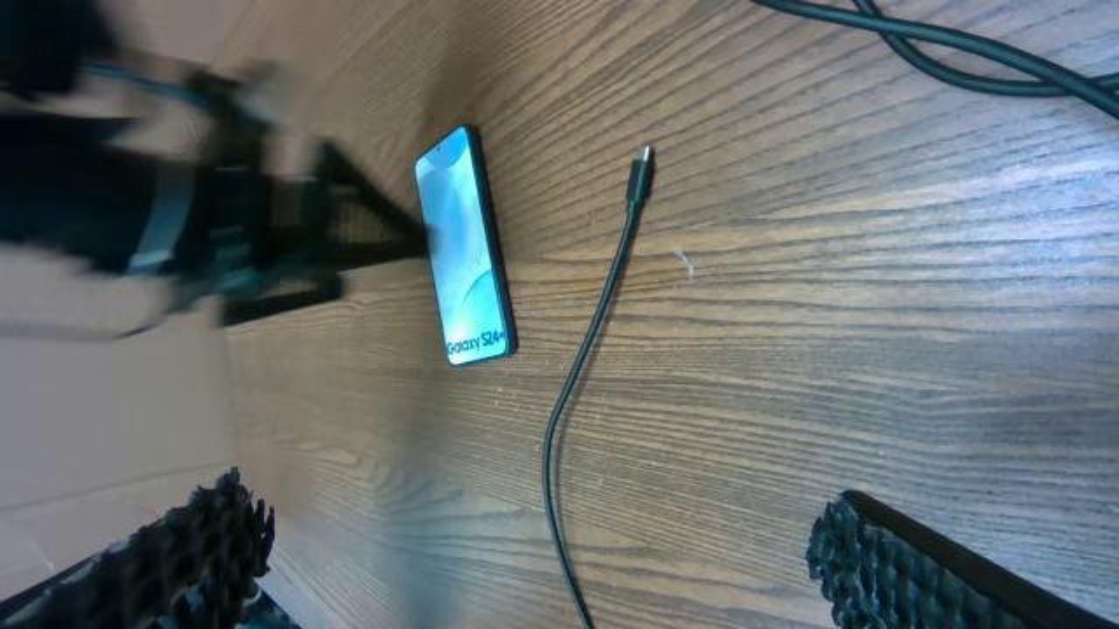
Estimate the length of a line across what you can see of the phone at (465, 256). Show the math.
True size ≈ 15.2 cm
Opposite edges: (444, 138), (483, 358)
Size in the image = √((483 − 444)² + (358 − 138)²) = 223 px
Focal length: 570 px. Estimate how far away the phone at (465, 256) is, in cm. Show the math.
Distance from the camera = focal length × true size / size in the image = 570 × 15.2 / 223 = 38.9 cm
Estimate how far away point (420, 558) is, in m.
0.48
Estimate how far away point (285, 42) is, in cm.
61.6
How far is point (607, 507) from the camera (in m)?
0.32
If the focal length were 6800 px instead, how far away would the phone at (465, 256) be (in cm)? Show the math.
Distance from the camera = focal length × true size / size in the image = 6800 × 15.2 / 223 = 463.5 cm
